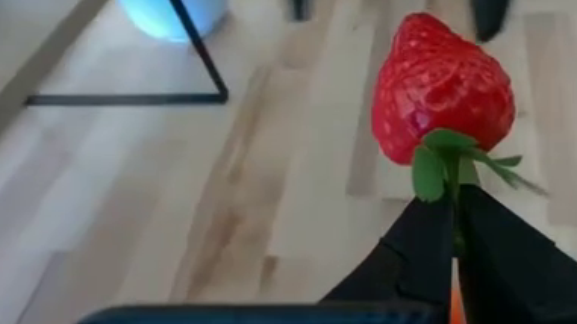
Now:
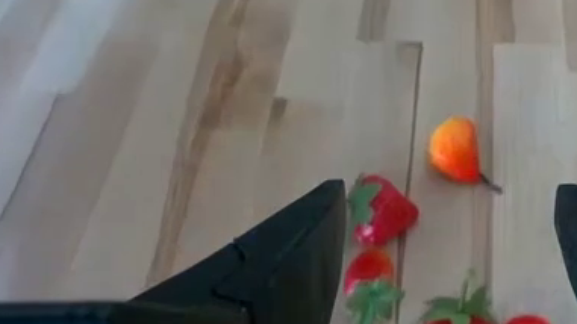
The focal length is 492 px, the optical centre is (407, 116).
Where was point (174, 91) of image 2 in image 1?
[169, 249]
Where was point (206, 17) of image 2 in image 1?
[205, 172]
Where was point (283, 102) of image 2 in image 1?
[275, 260]
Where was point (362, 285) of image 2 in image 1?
out of view
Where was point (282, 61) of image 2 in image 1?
[275, 217]
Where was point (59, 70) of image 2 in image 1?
[60, 227]
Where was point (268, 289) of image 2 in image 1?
on the gripper
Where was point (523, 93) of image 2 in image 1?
hidden
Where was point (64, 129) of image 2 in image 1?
[57, 289]
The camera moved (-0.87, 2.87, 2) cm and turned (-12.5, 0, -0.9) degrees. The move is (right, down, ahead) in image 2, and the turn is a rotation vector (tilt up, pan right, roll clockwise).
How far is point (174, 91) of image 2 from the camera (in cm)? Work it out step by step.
Match in image 1: (169, 249)
Lens distortion: small
Without the rotation = (169, 249) rotated by (12.5, 0, 0.9) degrees = (176, 135)
Parallax in y = 135 - 91 = 44 px
Pixels from centre = 135 - 116 = 19 px
Depth = (focal length * move down - pixels from centre * move ahead) / parallax = (492 * 2.87 - 19 * 2) / 44 = (1412.04 - 38) / 44 = 1374.04 / 44 = 31.2 cm
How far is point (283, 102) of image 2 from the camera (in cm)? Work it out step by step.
Match in image 1: (275, 260)
Lens distortion: small
Without the rotation = (275, 260) rotated by (12.5, 0, 0.9) degrees = (279, 147)
Parallax in y = 147 - 102 = 45 px
Pixels from centre = 147 - 116 = 31 px
Depth = (focal length * move down - pixels from centre * move ahead) / parallax = (492 * 2.87 - 31 * 2) / 45 = (1412.04 - 62) / 45 = 1350.04 / 45 = 30.0 cm
